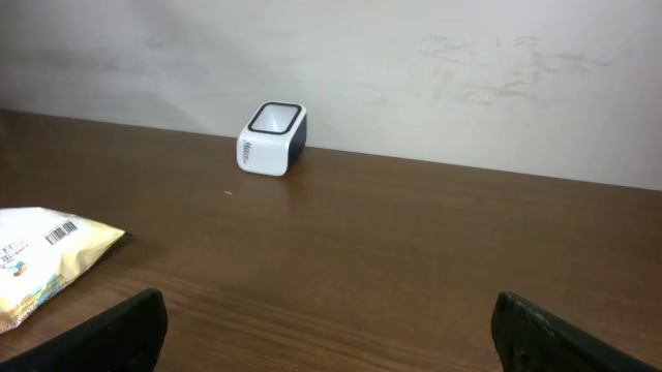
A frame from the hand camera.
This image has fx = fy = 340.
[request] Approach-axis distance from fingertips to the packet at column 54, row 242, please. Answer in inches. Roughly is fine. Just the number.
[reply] 8
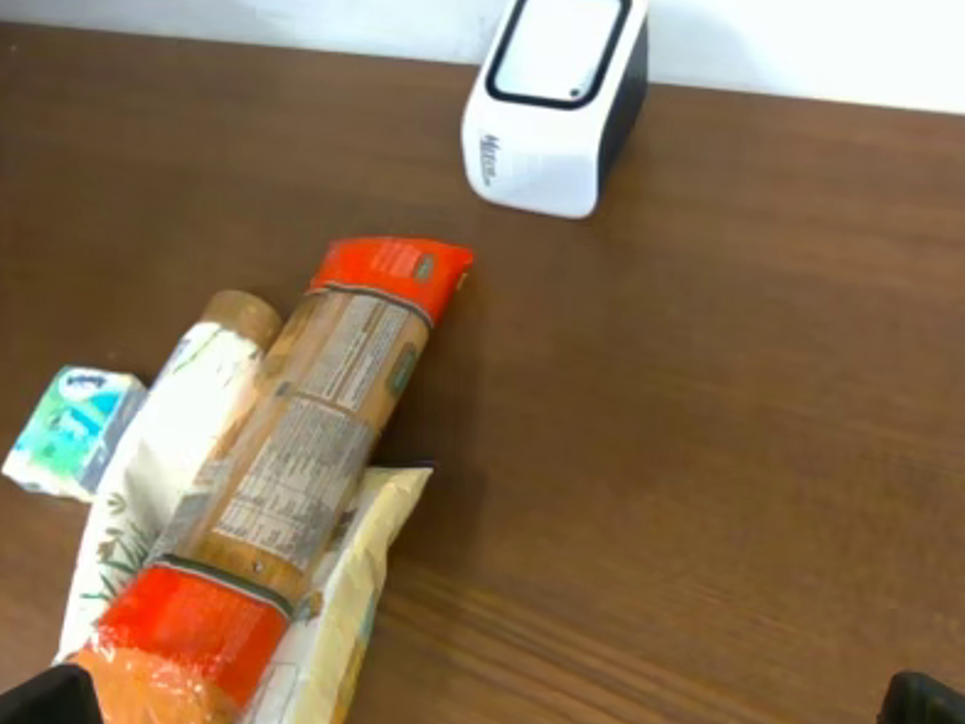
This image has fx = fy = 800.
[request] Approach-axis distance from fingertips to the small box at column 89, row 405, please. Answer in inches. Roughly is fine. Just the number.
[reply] 13
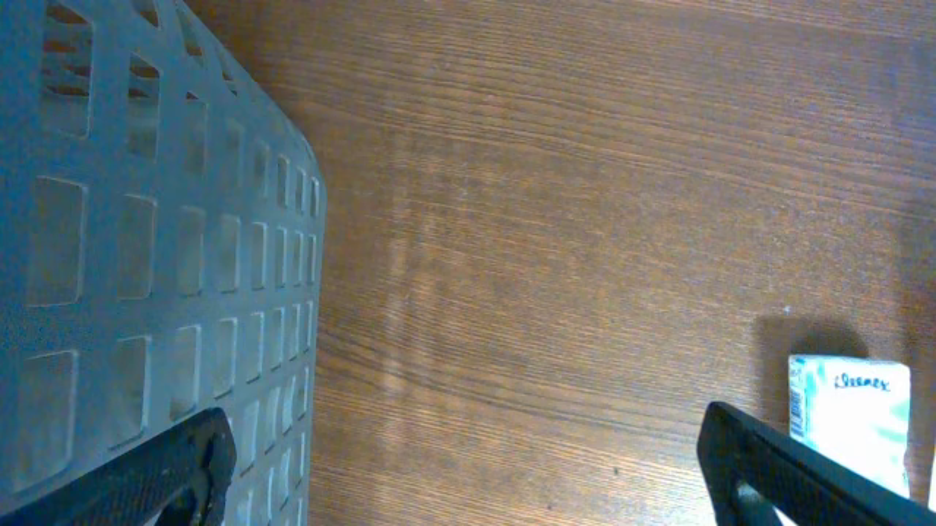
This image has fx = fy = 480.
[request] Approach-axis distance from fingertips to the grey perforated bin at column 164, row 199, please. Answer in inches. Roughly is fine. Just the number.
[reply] 2
